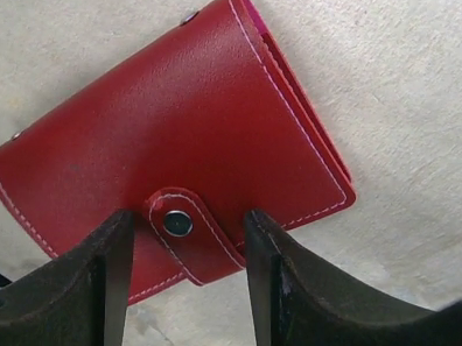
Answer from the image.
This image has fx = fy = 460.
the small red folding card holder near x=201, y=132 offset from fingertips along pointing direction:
12 millimeters
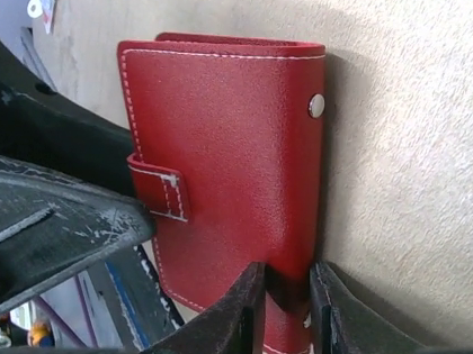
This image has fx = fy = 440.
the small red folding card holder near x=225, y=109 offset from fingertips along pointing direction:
26 millimeters
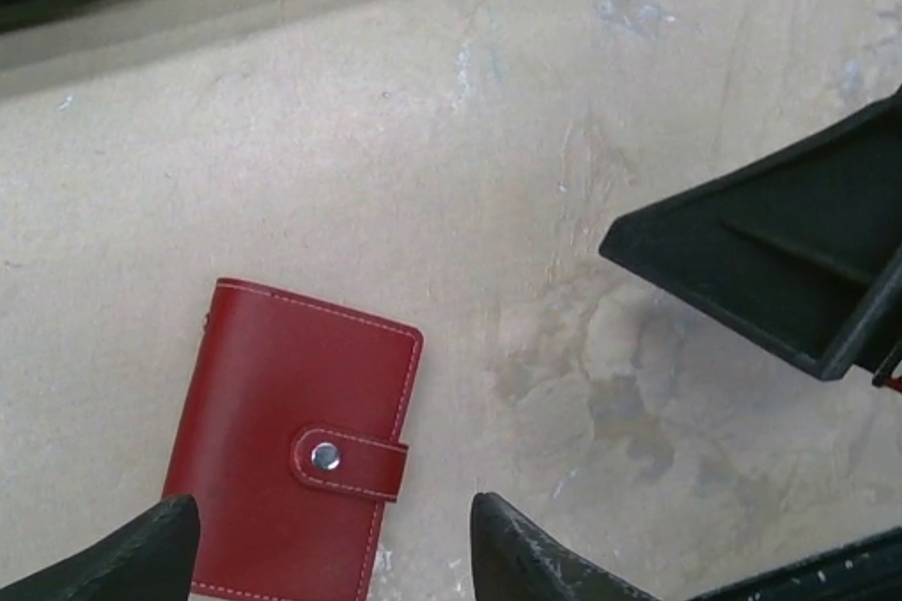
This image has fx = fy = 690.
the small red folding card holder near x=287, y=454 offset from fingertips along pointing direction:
60 millimeters
